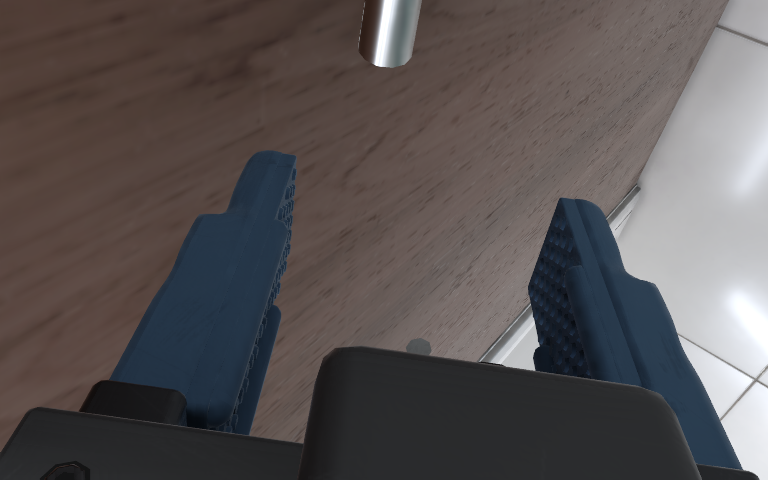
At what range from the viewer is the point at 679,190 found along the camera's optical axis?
1.229 metres

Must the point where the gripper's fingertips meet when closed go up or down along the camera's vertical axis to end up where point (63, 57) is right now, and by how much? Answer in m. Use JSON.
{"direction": "up", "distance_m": 0.045}

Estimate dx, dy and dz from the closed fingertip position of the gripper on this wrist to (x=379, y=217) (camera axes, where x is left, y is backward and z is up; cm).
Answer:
(1.1, -23.2, 1.0)

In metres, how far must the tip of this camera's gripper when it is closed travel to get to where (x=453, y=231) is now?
0.361

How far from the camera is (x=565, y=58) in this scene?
20.37 inches

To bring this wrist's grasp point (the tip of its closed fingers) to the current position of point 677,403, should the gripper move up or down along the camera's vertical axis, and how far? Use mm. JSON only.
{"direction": "down", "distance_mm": 29}

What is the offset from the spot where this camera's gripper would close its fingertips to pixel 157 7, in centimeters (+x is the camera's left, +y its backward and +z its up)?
(7.5, -3.2, 6.4)

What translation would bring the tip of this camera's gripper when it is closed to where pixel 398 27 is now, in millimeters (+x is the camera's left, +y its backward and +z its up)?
(4, -27, 57)

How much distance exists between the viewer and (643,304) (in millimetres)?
120

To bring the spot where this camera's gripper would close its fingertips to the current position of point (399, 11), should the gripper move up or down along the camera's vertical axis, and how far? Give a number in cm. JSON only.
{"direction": "up", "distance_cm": 6.0}

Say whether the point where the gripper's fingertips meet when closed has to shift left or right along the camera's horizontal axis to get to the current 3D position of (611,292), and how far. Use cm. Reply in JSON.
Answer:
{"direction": "right", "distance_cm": 3.4}

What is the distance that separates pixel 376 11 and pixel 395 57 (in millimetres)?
16

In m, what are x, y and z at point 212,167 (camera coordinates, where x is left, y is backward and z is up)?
(0.065, -0.246, 0.027)

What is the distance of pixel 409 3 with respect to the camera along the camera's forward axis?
0.180 m

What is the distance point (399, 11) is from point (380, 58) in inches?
0.65

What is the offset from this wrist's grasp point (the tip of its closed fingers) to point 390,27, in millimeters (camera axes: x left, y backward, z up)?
(7, -27, 57)

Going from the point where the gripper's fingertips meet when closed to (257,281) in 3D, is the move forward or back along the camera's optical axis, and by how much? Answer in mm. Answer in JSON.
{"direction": "back", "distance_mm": 47}

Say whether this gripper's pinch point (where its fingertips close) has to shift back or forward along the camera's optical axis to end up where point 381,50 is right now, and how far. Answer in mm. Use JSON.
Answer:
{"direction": "forward", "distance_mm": 33}

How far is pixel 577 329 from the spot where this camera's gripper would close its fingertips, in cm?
5.2
